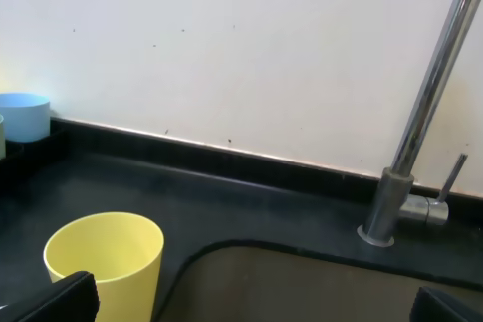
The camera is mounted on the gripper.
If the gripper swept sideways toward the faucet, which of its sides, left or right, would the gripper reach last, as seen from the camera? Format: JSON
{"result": "right"}

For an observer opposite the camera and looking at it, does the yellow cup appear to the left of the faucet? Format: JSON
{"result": "no"}

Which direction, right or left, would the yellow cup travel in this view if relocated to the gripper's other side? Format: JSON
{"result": "right"}

